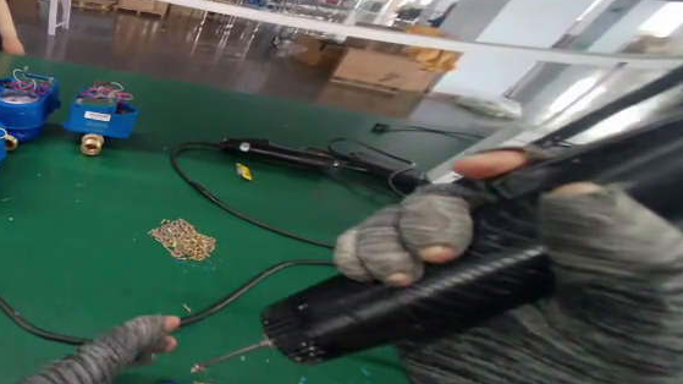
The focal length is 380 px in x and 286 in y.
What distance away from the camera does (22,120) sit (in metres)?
0.43

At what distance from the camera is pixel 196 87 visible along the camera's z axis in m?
1.85

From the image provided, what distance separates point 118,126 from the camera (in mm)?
540

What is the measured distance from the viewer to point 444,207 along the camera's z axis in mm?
180

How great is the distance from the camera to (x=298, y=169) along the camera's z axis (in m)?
0.75

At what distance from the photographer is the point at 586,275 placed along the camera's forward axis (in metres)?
0.15
